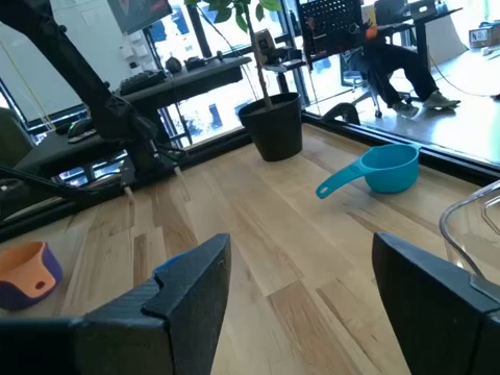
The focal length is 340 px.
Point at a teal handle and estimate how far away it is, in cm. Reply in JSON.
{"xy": [354, 171], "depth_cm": 41.8}
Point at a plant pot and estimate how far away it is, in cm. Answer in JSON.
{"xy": [273, 126], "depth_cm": 59.4}
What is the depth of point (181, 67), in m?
1.280
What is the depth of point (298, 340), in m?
0.275
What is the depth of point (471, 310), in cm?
6.2
